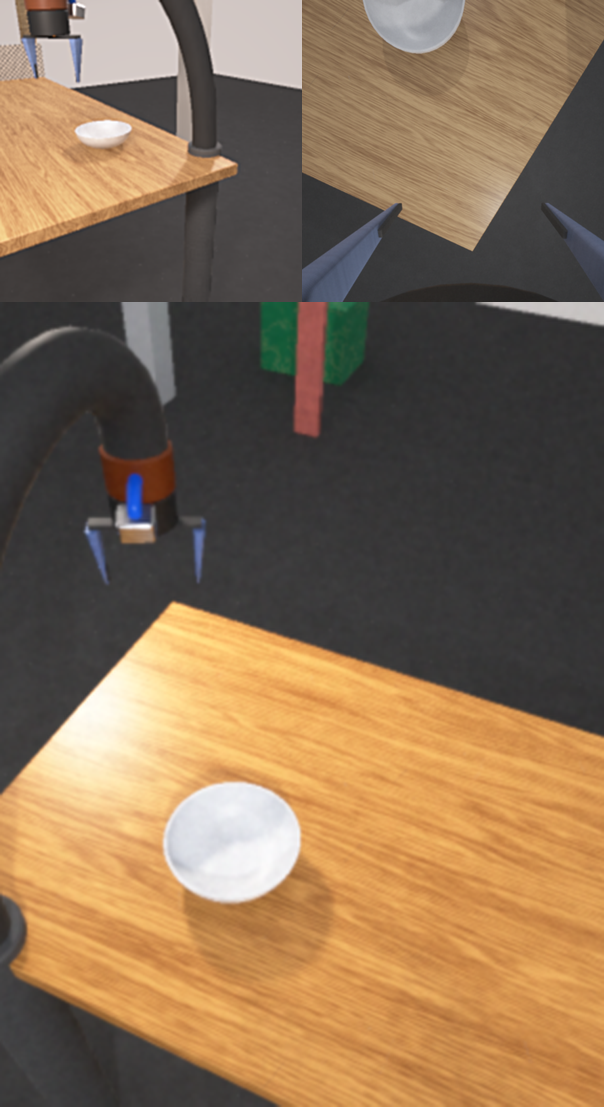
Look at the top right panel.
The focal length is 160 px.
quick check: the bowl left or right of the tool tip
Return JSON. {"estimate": "left"}
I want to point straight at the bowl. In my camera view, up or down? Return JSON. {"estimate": "up"}
